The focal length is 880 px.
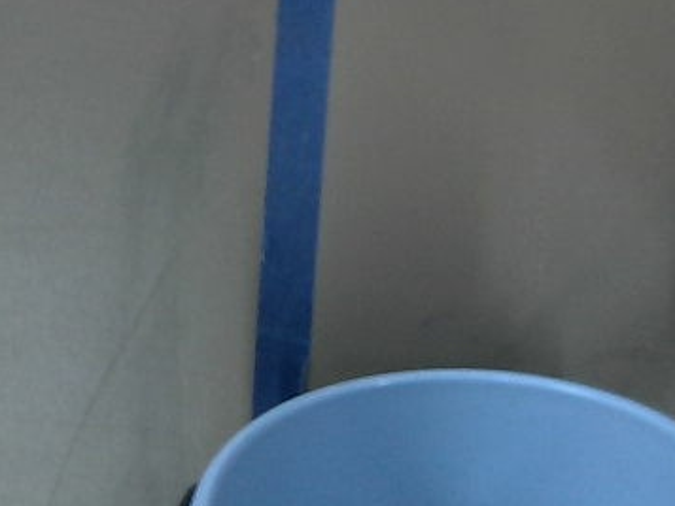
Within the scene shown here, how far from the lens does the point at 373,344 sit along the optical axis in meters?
0.164

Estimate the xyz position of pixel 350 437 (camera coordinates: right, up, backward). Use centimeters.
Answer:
(0.2, -3.1, -15.1)

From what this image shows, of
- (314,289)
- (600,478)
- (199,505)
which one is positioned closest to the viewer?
(199,505)

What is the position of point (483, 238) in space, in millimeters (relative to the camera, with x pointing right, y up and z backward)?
(27, 3, -160)

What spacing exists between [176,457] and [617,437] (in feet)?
0.263

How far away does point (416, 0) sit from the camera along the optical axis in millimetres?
153

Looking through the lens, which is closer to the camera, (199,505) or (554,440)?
(199,505)

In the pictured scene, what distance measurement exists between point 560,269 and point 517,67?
0.038 m

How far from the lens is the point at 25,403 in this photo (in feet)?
0.550

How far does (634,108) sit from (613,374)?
50 millimetres

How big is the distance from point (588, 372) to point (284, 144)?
71 mm

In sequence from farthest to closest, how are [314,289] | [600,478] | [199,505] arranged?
[314,289]
[600,478]
[199,505]

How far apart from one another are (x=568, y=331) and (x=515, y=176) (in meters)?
0.031

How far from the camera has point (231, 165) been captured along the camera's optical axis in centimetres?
15.9

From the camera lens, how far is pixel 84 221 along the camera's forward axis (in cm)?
16.1

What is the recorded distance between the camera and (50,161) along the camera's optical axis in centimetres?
15.9

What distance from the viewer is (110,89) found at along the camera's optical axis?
0.514ft

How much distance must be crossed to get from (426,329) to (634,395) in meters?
0.042

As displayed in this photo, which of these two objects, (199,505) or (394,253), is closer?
(199,505)

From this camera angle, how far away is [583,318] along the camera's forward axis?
0.533 ft

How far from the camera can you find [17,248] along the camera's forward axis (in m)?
0.162

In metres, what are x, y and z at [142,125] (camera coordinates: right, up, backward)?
(-0.035, 0.023, -0.158)
